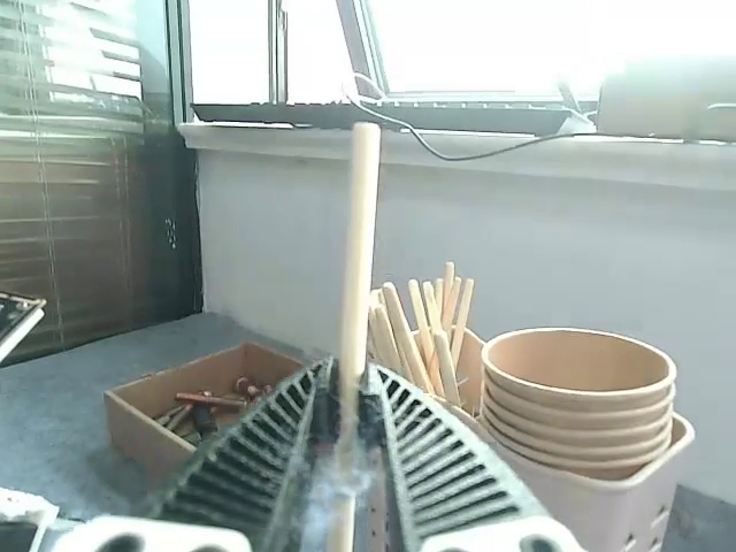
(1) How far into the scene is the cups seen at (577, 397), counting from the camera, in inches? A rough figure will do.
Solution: Close to 7in.
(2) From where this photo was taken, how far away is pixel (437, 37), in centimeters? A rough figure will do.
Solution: About 86cm from the camera.
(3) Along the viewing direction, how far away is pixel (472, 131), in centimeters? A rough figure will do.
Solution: About 45cm.
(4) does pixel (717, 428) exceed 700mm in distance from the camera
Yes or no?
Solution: No.
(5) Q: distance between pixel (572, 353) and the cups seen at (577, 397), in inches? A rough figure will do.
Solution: My estimate is 3in.
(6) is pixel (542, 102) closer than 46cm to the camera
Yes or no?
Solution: No.
